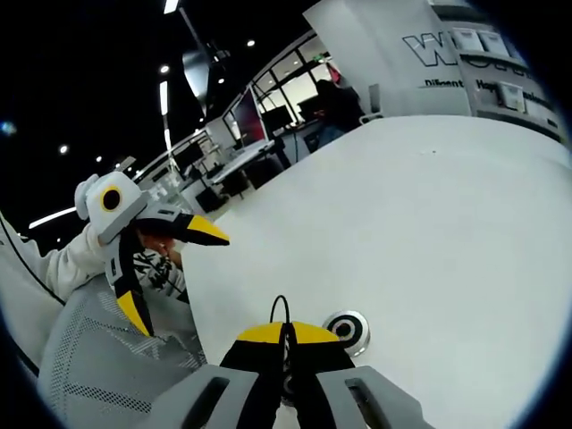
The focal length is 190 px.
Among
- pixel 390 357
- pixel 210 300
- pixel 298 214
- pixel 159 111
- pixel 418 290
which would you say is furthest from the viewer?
pixel 159 111

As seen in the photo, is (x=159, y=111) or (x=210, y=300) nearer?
(x=210, y=300)

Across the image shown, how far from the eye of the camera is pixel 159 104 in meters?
2.38

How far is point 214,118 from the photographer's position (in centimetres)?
437.9

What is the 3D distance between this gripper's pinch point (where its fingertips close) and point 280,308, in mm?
86

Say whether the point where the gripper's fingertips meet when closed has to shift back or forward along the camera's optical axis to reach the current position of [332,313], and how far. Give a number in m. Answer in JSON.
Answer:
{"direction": "forward", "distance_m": 0.047}

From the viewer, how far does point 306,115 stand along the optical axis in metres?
2.15

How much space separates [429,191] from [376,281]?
0.19 meters

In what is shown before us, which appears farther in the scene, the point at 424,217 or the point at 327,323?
the point at 424,217

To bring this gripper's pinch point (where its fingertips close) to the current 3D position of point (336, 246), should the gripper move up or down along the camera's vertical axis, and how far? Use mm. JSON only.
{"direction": "up", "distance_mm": 37}

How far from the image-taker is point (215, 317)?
230 mm

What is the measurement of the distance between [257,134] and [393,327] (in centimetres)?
71.1

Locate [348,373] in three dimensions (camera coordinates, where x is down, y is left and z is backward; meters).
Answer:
(0.050, -0.021, -0.049)

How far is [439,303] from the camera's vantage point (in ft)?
0.40

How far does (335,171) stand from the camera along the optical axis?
0.47m

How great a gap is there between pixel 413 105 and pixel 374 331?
6.706ft

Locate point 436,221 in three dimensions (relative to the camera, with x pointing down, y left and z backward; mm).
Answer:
(-9, -196, -194)

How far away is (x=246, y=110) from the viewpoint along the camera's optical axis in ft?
2.10

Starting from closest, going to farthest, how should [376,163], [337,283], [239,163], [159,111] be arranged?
1. [337,283]
2. [376,163]
3. [239,163]
4. [159,111]

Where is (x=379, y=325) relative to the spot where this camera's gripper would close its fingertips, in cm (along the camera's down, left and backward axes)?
(2.6, -7.8, -1.3)

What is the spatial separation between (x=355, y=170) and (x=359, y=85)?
2.05 metres

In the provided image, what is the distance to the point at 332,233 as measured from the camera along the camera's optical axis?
0.27 meters

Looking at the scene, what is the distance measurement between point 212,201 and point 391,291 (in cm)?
370.3

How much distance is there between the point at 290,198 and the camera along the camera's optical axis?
440 millimetres

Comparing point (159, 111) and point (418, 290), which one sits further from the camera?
point (159, 111)

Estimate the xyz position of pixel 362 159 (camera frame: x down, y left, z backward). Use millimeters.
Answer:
(-183, -199, -457)

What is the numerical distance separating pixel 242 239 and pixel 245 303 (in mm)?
172
